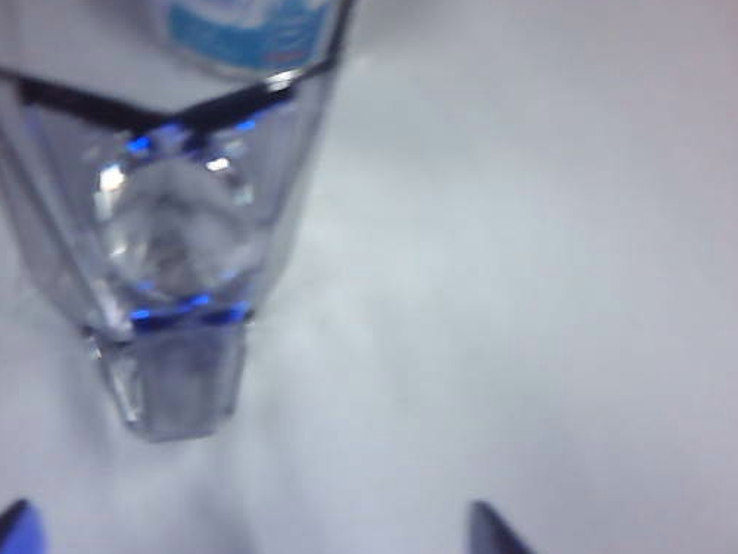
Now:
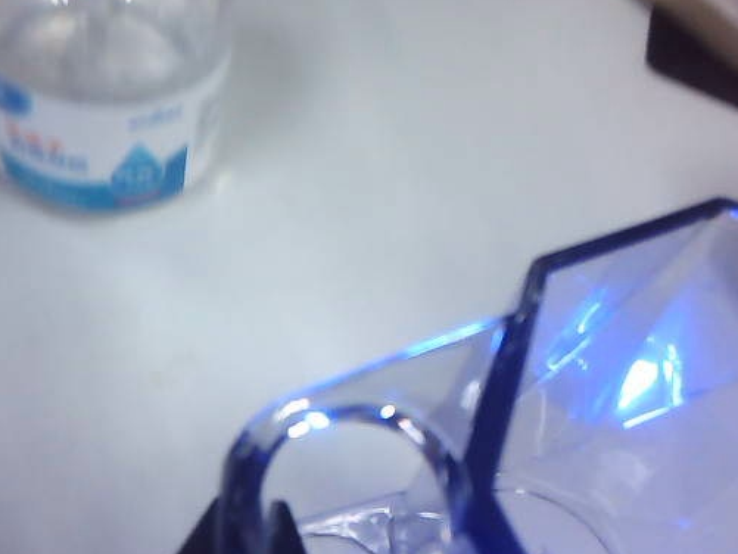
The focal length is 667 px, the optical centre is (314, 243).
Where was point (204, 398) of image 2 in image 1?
[344, 224]
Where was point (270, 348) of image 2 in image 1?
[406, 193]
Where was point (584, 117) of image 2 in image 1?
[711, 39]
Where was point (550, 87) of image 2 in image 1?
[674, 13]
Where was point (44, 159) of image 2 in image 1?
[214, 0]
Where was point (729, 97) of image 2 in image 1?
out of view
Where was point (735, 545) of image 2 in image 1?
out of view
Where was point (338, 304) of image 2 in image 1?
[470, 165]
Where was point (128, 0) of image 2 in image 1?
out of view
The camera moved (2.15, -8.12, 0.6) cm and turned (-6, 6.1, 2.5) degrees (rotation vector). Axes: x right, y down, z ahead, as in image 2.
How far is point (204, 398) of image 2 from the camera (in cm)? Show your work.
Match in image 1: (344, 224)
Lens distortion: small
Corrected for the turn = (344, 224) rotated by (6, -6.1, -2.5) degrees = (270, 154)
Shift in y = 154 - 398 = -244 px
Pixels from centre = 154 - 243 = -89 px
Depth = (focal length * move down - pixels from centre * move ahead) / shift = (667 * (-8.12) - (-89) * 0.6) / (-244) = (-5416.04 - (-53.4)) / (-244) = -5362.64 / (-244) = 22.0 cm
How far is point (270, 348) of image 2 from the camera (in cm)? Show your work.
Match in image 1: (406, 193)
Lens distortion: small
Corrected for the turn = (406, 193) rotated by (6, -6.1, -2.5) degrees = (331, 120)
Shift in y = 120 - 348 = -228 px
Pixels from centre = 120 - 243 = -123 px
Depth = (focal length * move down - pixels from centre * move ahead) / shift = (667 * (-8.12) - (-123) * 0.6) / (-228) = (-5416.04 - (-73.8)) / (-228) = -5342.24 / (-228) = 23.4 cm
